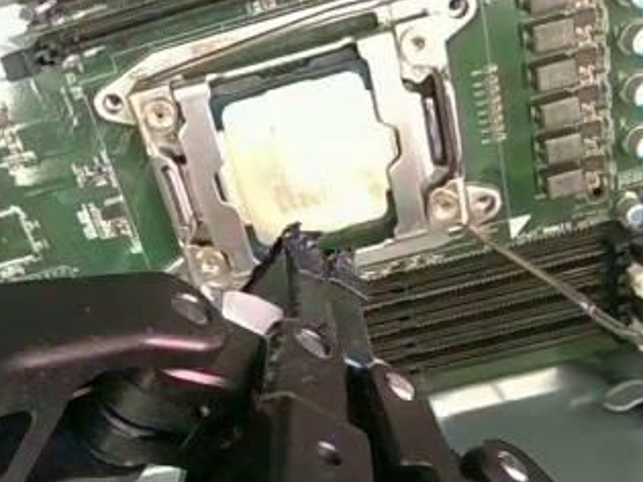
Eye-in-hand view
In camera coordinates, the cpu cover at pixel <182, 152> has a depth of 226 millimetres.
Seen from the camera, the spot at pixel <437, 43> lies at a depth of 219 millimetres.
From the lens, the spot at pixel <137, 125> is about 220 millimetres away.
